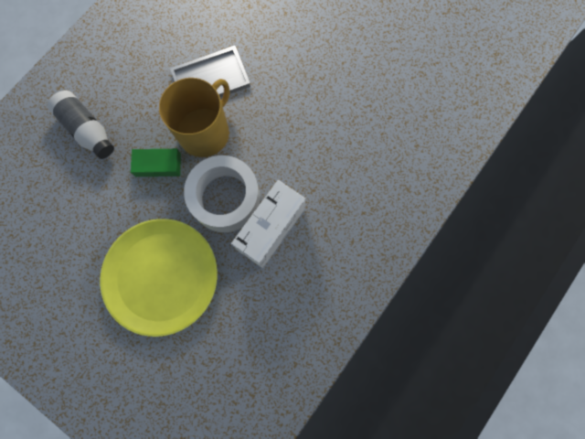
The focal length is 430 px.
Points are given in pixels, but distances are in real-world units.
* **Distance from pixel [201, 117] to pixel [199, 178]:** 126 millimeters
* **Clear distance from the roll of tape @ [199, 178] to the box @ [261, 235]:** 10 millimeters
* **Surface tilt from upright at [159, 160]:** 90°
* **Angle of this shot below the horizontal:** 78°
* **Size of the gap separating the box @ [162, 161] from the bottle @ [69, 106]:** 31 millimeters
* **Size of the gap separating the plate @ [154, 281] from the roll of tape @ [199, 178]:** 14 millimeters
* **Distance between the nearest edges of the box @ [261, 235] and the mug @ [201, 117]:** 119 millimeters
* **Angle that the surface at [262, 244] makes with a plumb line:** 90°
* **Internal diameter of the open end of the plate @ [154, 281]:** 172 millimeters
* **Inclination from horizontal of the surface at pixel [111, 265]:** 31°
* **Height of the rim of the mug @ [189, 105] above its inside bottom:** 94 millimeters
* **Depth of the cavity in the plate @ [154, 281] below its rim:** 12 millimeters
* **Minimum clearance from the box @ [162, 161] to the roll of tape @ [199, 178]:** 28 millimeters
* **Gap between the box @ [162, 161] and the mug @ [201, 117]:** 8 millimeters
